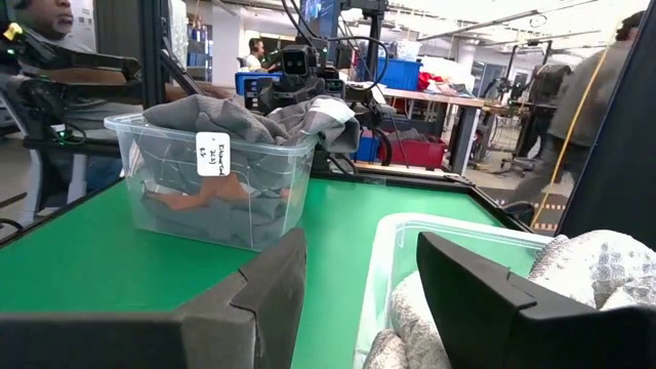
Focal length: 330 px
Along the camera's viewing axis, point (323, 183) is 798mm out.
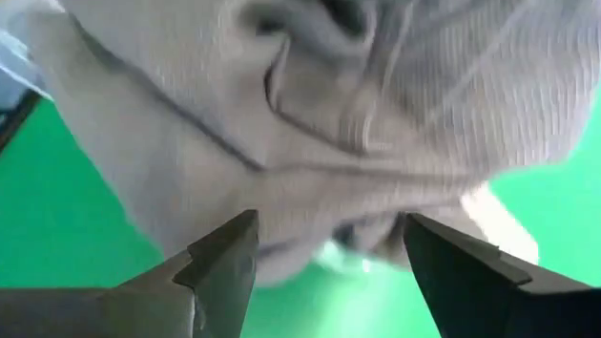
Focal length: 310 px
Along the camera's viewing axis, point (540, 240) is 312mm out.
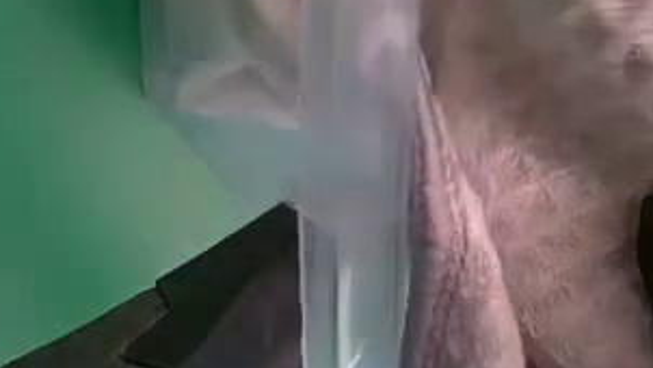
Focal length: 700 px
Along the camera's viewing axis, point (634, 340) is 104mm out.
